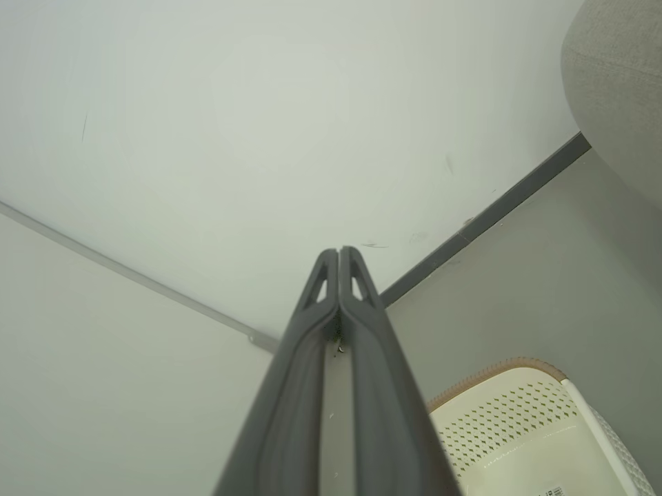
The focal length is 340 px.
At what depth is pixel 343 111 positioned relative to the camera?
0.672 metres

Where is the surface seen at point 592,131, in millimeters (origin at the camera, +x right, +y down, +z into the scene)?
(313, -140, 410)

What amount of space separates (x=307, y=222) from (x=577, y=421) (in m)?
0.616

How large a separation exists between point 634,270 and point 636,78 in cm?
35.8

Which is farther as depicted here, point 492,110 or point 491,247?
point 491,247

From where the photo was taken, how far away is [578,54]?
0.351m

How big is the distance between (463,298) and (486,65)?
1.539ft

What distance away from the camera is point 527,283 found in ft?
2.155

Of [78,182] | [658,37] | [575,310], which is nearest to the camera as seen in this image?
[658,37]

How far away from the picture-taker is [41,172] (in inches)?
30.06

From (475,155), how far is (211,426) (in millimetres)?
879

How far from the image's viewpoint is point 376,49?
603 millimetres

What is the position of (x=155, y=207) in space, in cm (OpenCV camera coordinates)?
(-43.3, -10.0, 82.7)

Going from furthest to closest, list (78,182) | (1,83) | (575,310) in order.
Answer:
1. (78,182)
2. (1,83)
3. (575,310)

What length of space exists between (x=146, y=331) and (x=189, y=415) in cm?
24.3

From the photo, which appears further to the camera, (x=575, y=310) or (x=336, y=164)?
(x=336, y=164)

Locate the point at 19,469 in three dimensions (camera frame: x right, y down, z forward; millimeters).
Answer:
(-564, 403, 575)

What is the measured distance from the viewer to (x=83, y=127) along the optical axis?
2.286 ft

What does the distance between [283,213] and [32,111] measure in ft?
1.865

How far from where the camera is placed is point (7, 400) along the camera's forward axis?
624 millimetres

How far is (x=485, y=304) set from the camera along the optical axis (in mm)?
713

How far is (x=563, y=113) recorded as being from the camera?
0.657m

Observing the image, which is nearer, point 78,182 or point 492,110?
point 492,110
